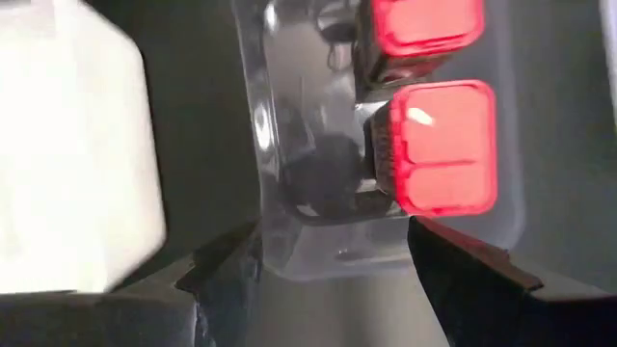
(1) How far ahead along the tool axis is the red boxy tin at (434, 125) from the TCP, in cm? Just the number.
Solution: 5.3
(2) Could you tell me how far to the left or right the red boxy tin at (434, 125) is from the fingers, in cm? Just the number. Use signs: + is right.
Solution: 4.9
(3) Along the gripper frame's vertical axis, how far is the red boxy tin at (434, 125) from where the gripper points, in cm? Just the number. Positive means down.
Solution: -2.5
